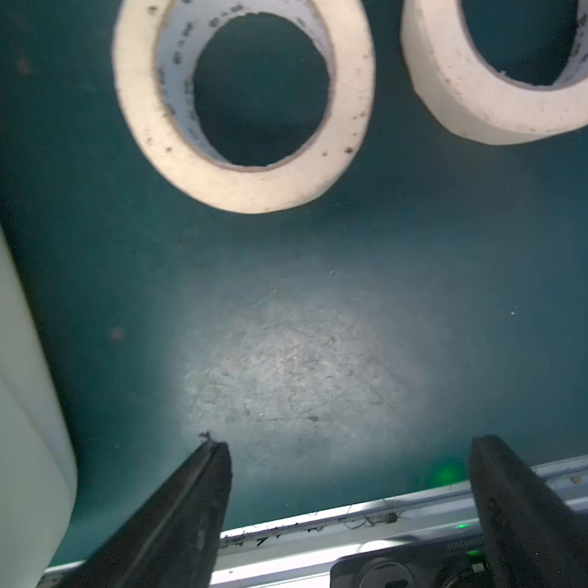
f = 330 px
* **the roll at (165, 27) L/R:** left
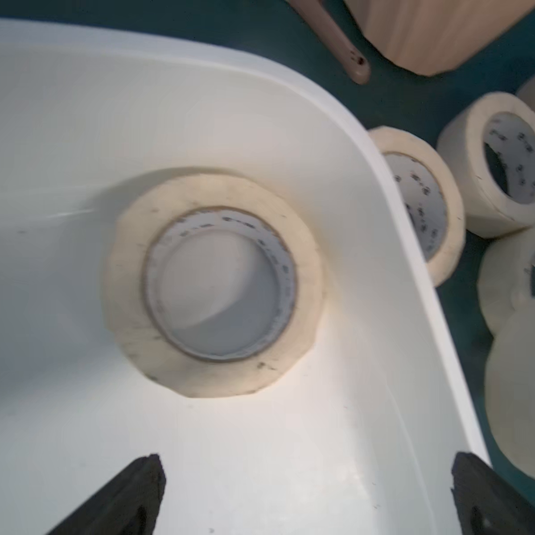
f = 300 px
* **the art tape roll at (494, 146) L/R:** right
